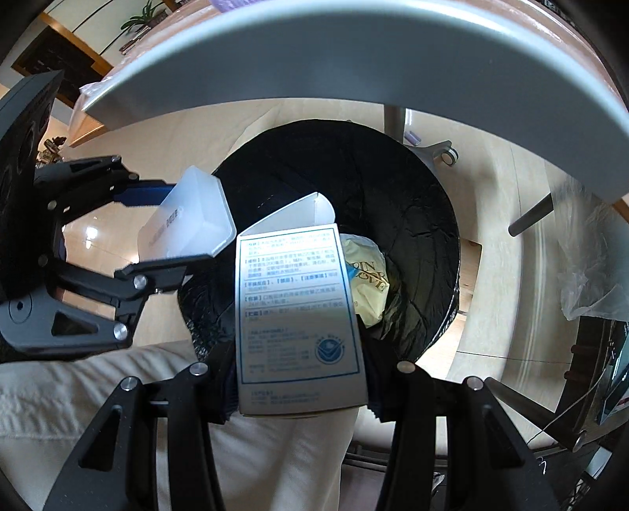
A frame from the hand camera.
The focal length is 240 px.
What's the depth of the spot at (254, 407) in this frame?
7.4 centimeters

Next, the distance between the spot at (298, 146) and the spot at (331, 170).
4.2 centimeters

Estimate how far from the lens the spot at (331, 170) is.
22.1 centimeters

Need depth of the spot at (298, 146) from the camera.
19.7 centimeters

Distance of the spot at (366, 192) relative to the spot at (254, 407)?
21.7 centimeters

